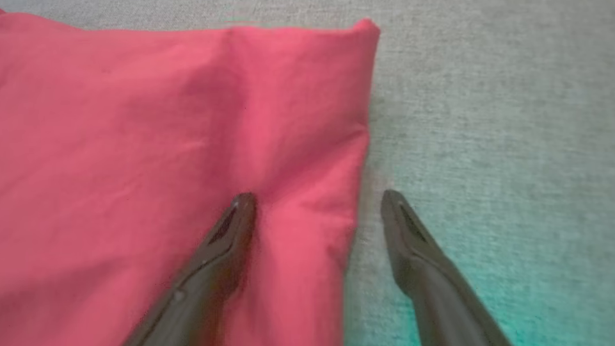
Who's closer to the camera, point column 580, row 275 or point column 589, row 63?

Point column 580, row 275.

From the camera's point of view, is point column 545, row 22 or point column 383, row 301 farther away?

Point column 545, row 22.

If you stretched a string from point column 544, row 234 straight to point column 397, row 302, how long would it be? Spell it out.

Forty-six millimetres.

Give the 3D distance separating point column 545, row 22 and point column 580, row 275. Spell it out.

Ninety-one millimetres.

